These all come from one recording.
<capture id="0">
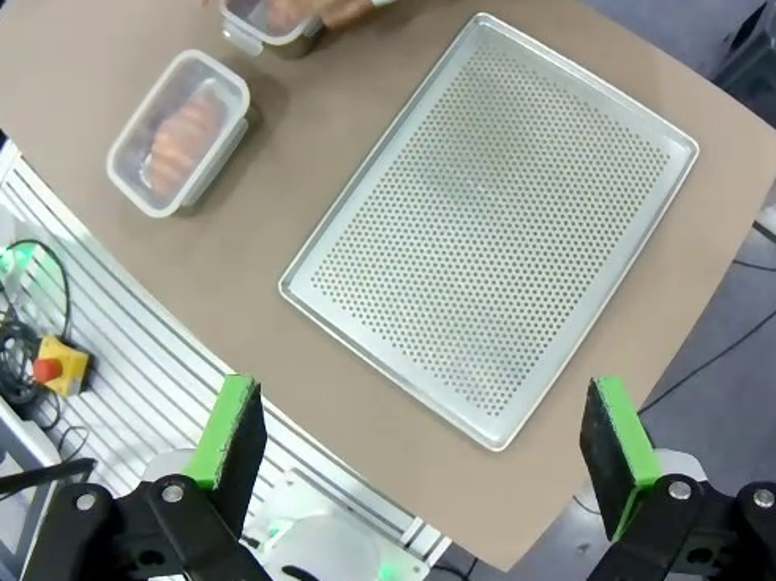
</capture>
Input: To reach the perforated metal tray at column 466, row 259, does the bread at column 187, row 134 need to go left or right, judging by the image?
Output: right
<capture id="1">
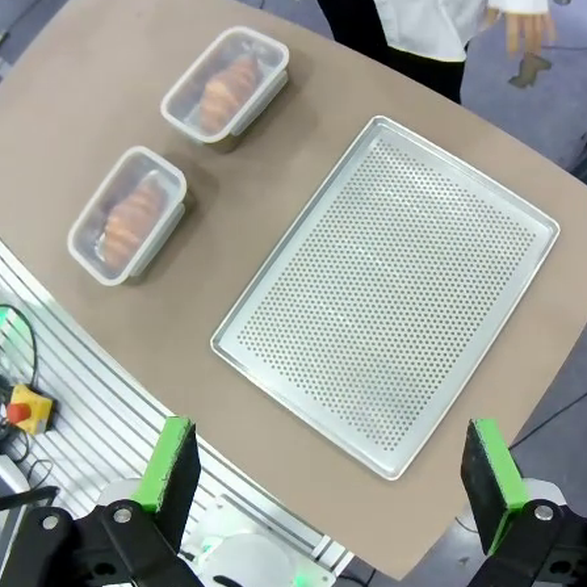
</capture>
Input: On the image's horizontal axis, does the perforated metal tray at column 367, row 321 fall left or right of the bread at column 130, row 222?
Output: right
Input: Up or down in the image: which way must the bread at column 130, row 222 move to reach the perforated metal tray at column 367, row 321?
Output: down
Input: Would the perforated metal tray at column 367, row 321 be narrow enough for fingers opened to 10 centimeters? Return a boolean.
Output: false
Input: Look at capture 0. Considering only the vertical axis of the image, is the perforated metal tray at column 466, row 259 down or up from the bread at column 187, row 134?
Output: down
